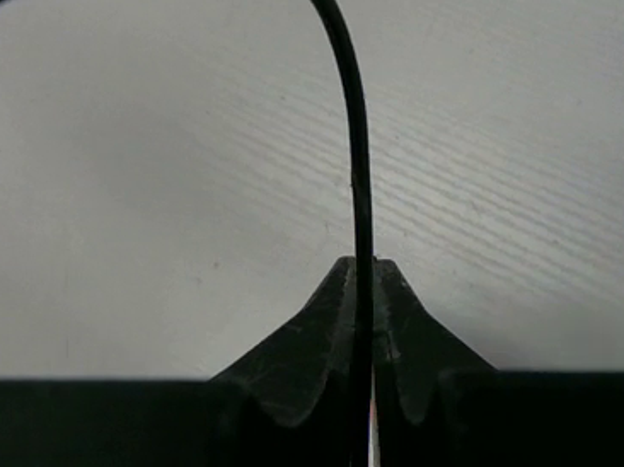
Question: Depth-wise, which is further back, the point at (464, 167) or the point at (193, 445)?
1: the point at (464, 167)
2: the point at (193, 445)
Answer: 1

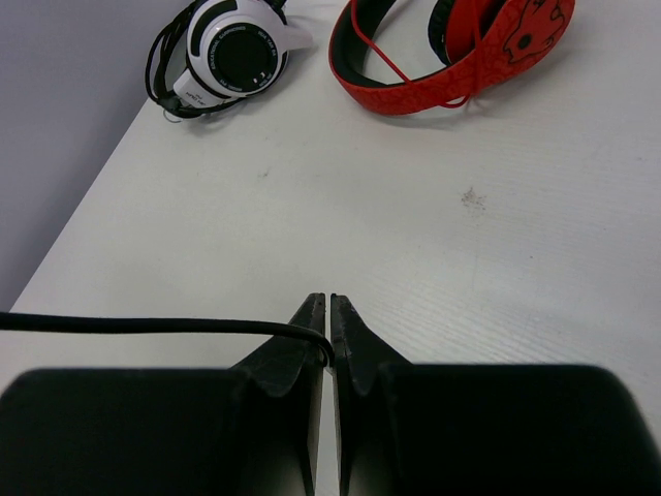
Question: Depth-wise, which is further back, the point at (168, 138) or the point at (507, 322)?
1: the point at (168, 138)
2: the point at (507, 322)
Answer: 1

